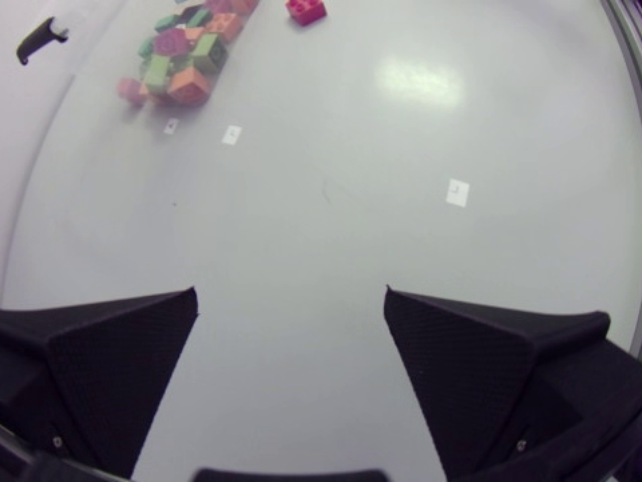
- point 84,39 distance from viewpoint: 13 centimetres
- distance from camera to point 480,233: 20 centimetres
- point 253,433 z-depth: 21 centimetres
